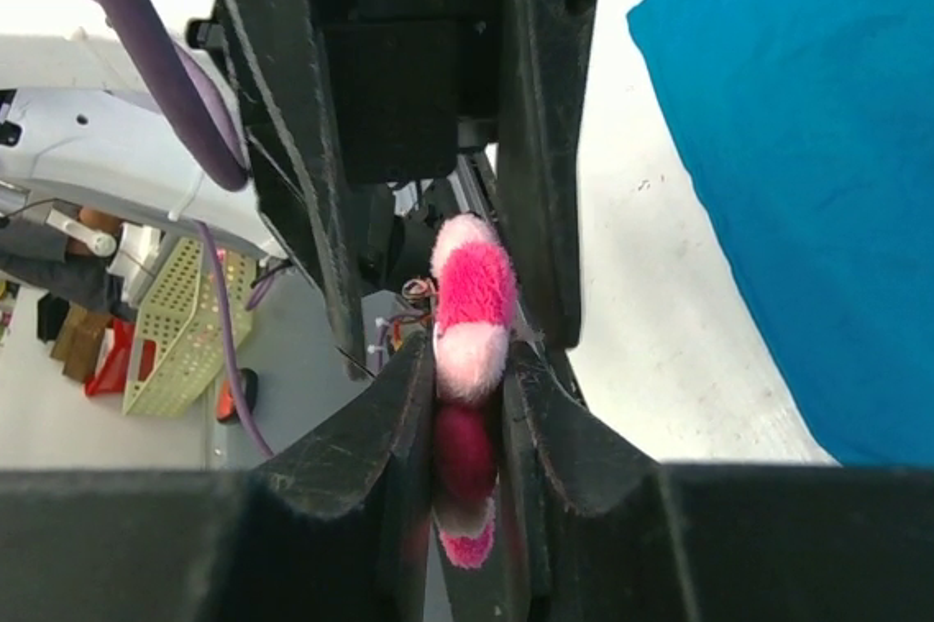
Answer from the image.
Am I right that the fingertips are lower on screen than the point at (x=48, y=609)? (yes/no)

No.

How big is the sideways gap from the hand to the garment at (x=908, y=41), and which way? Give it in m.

0.218 meters to the right.

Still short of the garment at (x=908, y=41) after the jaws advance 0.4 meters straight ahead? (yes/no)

No.

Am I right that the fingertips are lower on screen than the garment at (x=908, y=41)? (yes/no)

Yes.

